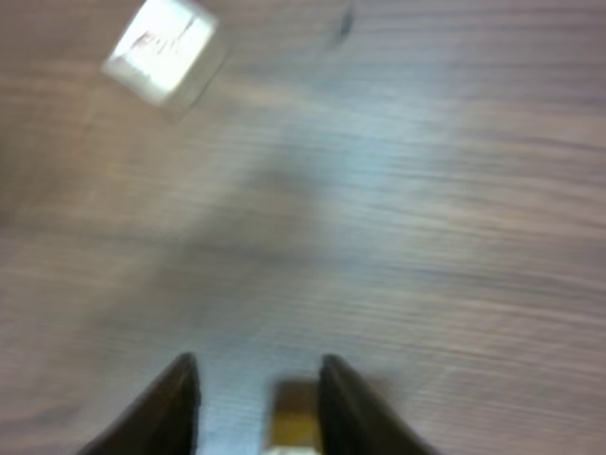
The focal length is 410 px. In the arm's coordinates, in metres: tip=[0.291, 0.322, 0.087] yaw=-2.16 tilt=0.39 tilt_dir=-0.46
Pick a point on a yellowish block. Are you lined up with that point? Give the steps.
Yellowish block: at (294, 411)
Going straight down, the gripper lands at: (268, 292)
Error right in the image ≈ 0.012 m
Error up in the image ≈ -0.056 m
Image right, in the arm's axes = (cos(yaw), sin(yaw)) = (cos(-2.16), sin(-2.16)) = (-0.556, -0.831)
Image up, in the arm's axes = (-sin(yaw), cos(yaw)) = (0.831, -0.556)
Move = error right × image right + error up × image up = 0.012 × (-0.556, -0.831) + (-0.056) × (0.831, -0.556) = (-0.053, 0.021) m
Goal = tip + move = (0.291, 0.322) + (-0.053, 0.021) = (0.238, 0.343) m
Distance to move = √((-0.053)² + 0.021²) = 0.057 m
Lined up (within 0.02 m)? 0.057 ≥ 0.02, so no
